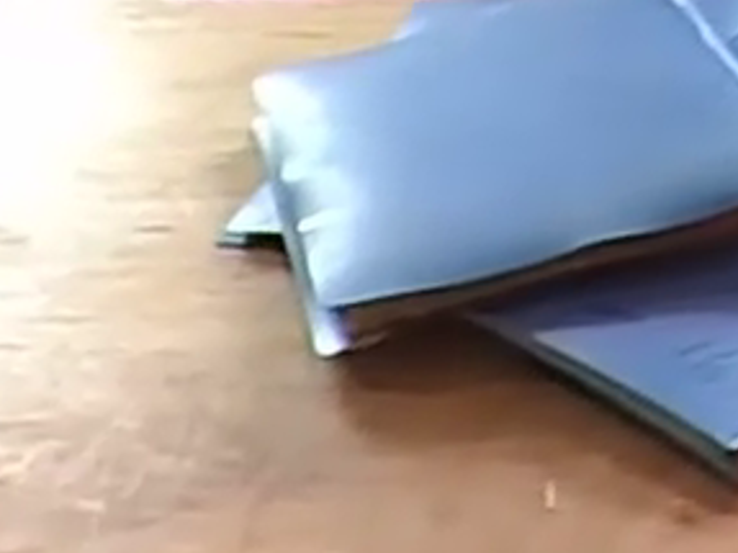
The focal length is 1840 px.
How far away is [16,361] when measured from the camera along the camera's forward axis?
2.807 feet

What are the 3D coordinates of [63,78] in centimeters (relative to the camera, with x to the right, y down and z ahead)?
(-19.8, -12.8, 119.4)

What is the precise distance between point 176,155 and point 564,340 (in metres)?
0.329

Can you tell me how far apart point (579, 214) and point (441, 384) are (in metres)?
0.096

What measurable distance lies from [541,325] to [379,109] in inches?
9.16

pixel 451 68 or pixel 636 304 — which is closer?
pixel 636 304

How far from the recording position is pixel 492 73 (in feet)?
3.149

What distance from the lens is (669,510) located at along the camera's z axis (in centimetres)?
68.7

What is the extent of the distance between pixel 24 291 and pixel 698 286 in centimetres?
33.9

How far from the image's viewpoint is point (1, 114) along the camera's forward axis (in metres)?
1.144

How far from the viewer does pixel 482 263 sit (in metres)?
0.793

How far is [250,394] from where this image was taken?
79.6cm

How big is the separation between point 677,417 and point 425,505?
0.339ft

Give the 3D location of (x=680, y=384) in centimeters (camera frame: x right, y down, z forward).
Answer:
(12.3, 4.3, 72.8)

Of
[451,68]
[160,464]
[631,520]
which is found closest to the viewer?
[631,520]

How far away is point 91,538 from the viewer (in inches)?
28.39

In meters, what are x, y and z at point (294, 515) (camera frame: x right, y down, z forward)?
(-0.029, 0.093, 0.717)

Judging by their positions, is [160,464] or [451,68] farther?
[451,68]

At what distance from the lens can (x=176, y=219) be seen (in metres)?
0.953

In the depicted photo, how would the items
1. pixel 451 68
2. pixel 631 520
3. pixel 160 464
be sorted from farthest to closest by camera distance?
1. pixel 451 68
2. pixel 160 464
3. pixel 631 520

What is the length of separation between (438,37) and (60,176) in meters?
0.226

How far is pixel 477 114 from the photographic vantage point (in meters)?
0.921

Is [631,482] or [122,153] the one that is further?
[122,153]
